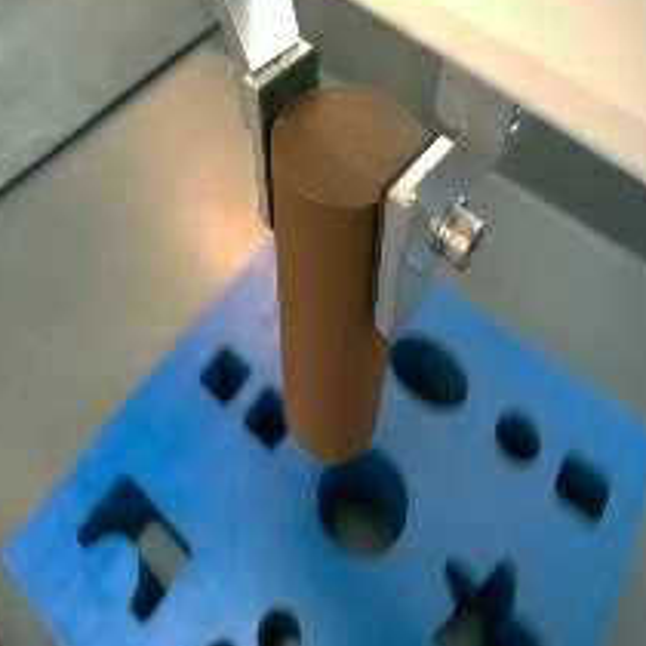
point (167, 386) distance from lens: 254 mm
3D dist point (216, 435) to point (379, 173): 153 mm
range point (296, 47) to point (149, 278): 254 mm
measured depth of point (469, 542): 214 mm
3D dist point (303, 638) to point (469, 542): 80 mm
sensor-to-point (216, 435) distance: 240 mm
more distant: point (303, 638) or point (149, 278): point (149, 278)
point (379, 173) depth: 122 mm
